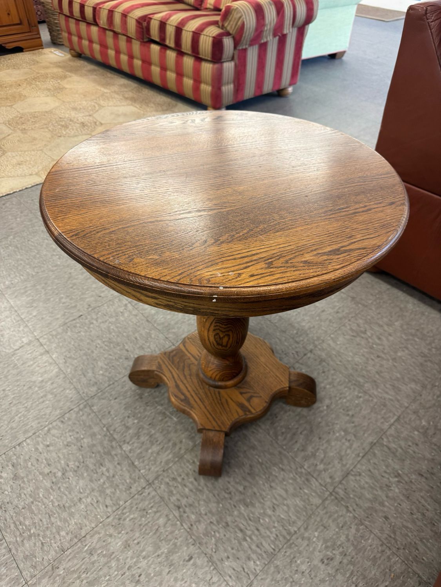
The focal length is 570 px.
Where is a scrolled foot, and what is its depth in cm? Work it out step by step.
Position in the image: (211, 453)
Edges: (210, 475), (213, 430)
Span in pixels = √((213 - 210)² + (475 - 430)²) = 45 px
Real span ≈ 12.0 cm
Distance from the camera = focal length · real span / span in pixels = 570 · 12.0 / 45 = 152.0 cm
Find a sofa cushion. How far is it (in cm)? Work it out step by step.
Position in the image: (192, 33)
Edges: (146, 22), (233, 46)
Span in pixels = √((233 - 146)² + (46 - 22)²) = 90 px
Real span ≈ 48.7 cm
Distance from the camera = focal length · real span / span in pixels = 570 · 48.7 / 90 = 308.4 cm
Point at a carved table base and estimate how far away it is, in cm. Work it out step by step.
Position in the image: (224, 397)
Edges: (130, 374), (314, 390)
Span in pixels = √((314 - 130)² + (390 - 374)²) = 185 px
Real span ≈ 53.1 cm
Distance from the camera = focal length · real span / span in pixels = 570 · 53.1 / 185 = 163.6 cm
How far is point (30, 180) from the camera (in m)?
2.670
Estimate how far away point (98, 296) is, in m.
2.035
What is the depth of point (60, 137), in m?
3.074
